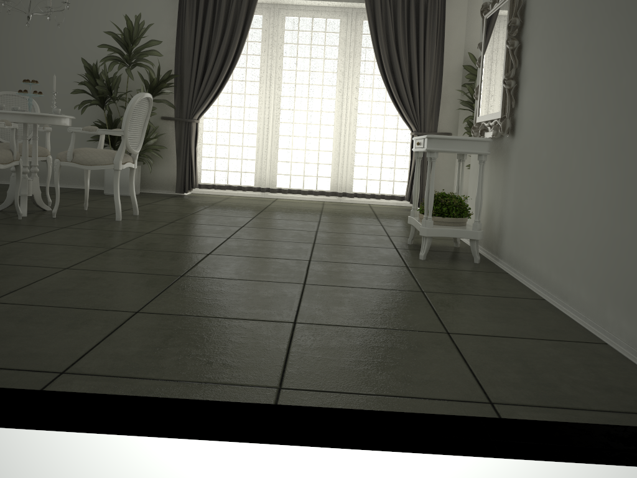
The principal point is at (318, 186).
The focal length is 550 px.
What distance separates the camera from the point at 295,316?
2.19 metres

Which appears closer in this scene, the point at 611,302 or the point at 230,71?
the point at 611,302

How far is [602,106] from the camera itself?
2.29 metres

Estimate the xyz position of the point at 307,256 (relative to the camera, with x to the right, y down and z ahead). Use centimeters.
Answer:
(-7, 43, 345)

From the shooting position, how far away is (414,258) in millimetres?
3570

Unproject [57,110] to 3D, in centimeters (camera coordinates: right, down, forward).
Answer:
(-218, -64, 459)

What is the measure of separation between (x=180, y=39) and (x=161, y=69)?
48cm

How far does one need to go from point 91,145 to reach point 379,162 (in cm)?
367

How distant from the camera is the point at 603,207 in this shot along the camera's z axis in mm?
2232

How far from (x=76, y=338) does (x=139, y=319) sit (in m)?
0.26

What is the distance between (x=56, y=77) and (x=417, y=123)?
4.55 metres

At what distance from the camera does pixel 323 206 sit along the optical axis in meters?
6.49

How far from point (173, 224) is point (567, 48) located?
3099mm

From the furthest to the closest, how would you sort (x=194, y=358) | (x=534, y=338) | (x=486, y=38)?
(x=486, y=38) > (x=534, y=338) > (x=194, y=358)

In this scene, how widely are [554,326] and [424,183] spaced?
4.45 meters

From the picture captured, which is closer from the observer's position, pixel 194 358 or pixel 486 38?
pixel 194 358

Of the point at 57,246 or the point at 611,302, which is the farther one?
the point at 57,246

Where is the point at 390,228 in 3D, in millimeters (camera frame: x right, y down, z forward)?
(651, 374, 4935)

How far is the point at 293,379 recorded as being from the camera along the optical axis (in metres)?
1.59

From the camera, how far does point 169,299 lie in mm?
2322

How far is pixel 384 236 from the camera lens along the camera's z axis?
14.5 feet

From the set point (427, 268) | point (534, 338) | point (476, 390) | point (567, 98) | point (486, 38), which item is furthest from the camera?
point (486, 38)

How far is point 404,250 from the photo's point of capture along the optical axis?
3.85m
